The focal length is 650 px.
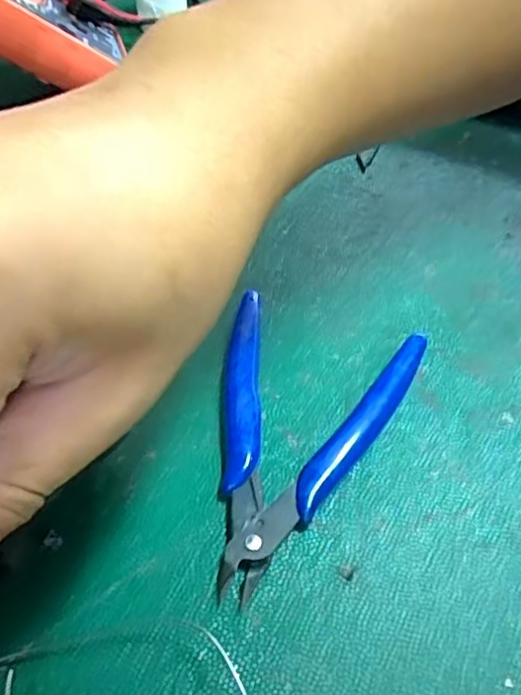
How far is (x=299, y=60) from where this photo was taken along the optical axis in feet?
0.52

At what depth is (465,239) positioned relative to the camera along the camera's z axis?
12.38 inches

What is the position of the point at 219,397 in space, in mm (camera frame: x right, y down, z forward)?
(-15, 19, 252)

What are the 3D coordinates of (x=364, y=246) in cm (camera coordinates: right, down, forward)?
(5.0, -4.9, 31.1)

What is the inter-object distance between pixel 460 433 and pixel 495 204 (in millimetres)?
146

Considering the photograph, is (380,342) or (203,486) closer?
(203,486)

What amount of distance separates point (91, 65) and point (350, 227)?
18.2cm

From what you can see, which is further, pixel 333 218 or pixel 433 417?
pixel 333 218

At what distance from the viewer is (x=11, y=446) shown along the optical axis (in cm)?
13.4

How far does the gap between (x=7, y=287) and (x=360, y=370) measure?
0.18m

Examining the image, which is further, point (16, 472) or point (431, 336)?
point (431, 336)

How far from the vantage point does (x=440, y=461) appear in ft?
0.78

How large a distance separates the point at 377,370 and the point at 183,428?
0.08 m

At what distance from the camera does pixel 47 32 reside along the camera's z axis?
13.94 inches

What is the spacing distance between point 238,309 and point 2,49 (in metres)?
0.22

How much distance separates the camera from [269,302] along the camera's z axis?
28.8 centimetres

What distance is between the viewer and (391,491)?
0.23 metres

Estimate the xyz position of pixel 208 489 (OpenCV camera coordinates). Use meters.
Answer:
(-0.018, 0.050, 0.231)

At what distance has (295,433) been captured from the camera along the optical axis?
245 millimetres

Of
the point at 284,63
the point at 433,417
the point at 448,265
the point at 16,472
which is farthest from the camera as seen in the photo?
the point at 448,265

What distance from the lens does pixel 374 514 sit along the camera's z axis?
0.22 m

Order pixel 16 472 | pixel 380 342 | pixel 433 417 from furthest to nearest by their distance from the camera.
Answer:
pixel 380 342 > pixel 433 417 > pixel 16 472

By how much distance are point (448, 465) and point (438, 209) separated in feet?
0.50
